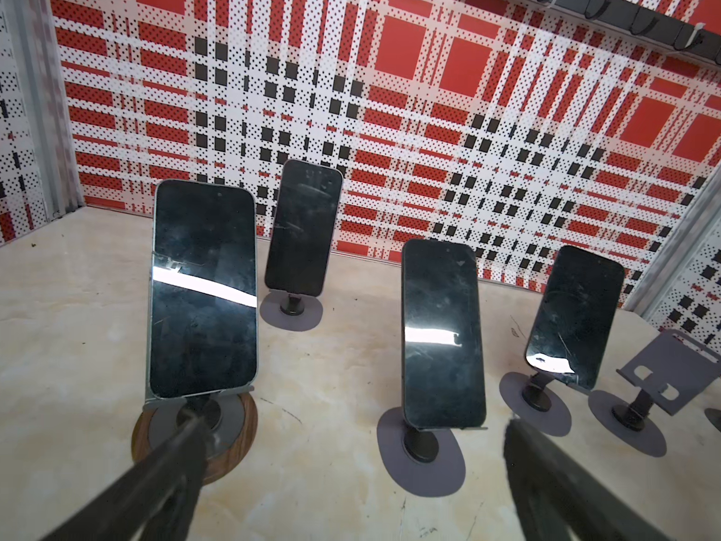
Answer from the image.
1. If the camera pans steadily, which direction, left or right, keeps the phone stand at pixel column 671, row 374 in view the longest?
right
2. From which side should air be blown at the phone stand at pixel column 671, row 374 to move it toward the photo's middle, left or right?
right
